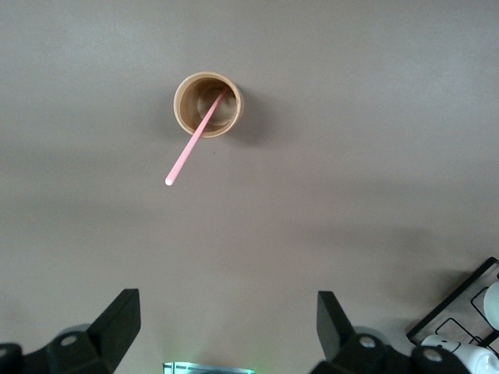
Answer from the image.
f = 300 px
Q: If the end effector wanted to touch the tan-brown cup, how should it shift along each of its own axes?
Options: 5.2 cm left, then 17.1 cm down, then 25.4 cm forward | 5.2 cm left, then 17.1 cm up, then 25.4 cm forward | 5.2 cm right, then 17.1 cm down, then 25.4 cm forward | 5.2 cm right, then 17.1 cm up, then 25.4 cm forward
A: 5.2 cm left, then 17.1 cm up, then 25.4 cm forward
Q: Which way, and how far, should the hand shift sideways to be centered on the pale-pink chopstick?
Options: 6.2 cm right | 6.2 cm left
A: 6.2 cm left
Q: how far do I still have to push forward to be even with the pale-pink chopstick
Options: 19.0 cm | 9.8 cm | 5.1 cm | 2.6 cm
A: 19.0 cm
